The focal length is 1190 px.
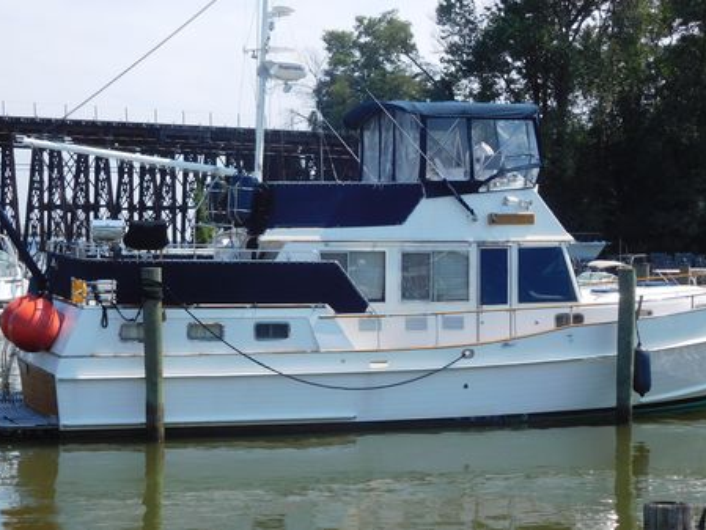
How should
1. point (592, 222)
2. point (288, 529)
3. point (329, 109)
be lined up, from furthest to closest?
point (329, 109) → point (592, 222) → point (288, 529)

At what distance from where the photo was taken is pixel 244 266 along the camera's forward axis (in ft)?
50.1

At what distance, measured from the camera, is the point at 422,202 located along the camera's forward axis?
16.4 m

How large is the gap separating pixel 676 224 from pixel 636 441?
26.3 meters

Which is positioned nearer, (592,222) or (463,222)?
(463,222)

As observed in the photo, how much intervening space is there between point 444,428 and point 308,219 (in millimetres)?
3367

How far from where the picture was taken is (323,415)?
50.6 ft

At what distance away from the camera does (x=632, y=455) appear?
48.8 ft

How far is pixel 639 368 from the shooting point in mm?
16122

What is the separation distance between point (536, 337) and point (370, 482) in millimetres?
3513

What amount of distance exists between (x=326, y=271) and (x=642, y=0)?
31.2m

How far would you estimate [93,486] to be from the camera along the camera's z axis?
13245mm

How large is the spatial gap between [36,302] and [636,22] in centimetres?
3265

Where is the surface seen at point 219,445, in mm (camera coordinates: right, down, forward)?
(-1670, 2261, 14946)

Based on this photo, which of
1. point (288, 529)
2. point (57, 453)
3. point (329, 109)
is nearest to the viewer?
point (288, 529)

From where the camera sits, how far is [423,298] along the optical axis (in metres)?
16.3

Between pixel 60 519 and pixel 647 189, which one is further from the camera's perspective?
pixel 647 189

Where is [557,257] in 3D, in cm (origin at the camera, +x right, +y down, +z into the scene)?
(286, -11, 1661)

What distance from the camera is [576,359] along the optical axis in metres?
16.0

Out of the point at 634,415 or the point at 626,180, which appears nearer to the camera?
the point at 634,415

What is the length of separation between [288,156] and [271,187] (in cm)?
3011

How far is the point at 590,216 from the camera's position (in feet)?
140

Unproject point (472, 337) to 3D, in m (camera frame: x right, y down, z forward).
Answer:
(1.61, 0.98, 16.06)
